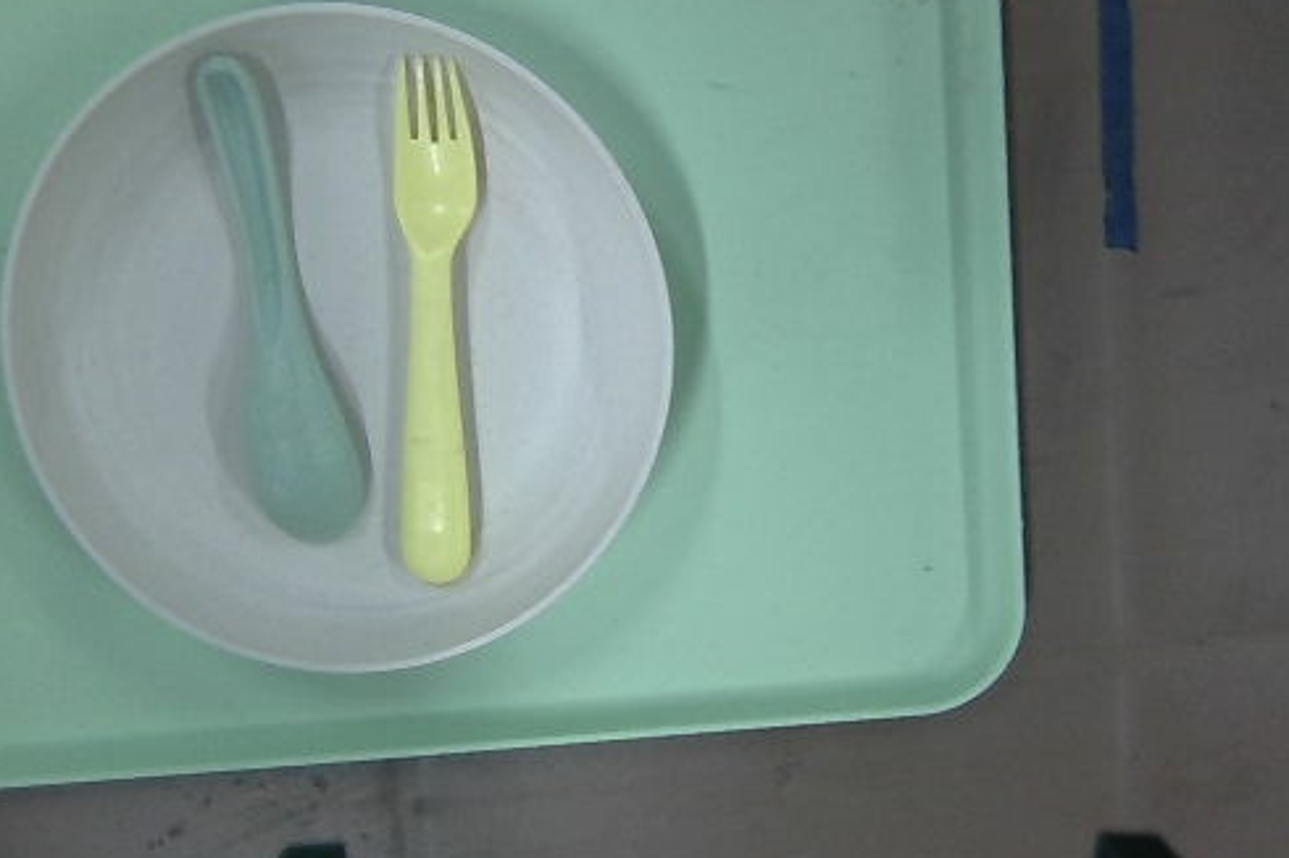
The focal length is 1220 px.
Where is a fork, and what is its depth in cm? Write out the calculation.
Location: (435, 106)
Opposite edges: (436, 59), (436, 582)
Apparent size = 582 - 59 = 523 px
Real size ≈ 15.9 cm
Depth = focal length · real size / apparent size = 1220 · 15.9 / 523 = 37.1 cm
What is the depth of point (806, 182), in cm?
37.7
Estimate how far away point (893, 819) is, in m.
0.411
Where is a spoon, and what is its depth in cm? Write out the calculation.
Location: (306, 456)
Opposite edges: (215, 53), (323, 541)
Apparent size = √((323 - 215)² + (541 - 53)²) = 500 px
Real size ≈ 15.1 cm
Depth = focal length · real size / apparent size = 1220 · 15.1 / 500 = 36.8 cm
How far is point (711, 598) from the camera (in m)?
0.397
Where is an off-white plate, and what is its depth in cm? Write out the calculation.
Location: (124, 309)
Opposite edges: (3, 338), (669, 338)
Apparent size = 669 - 3 = 666 px
Real size ≈ 19.7 cm
Depth = focal length · real size / apparent size = 1220 · 19.7 / 666 = 36.1 cm
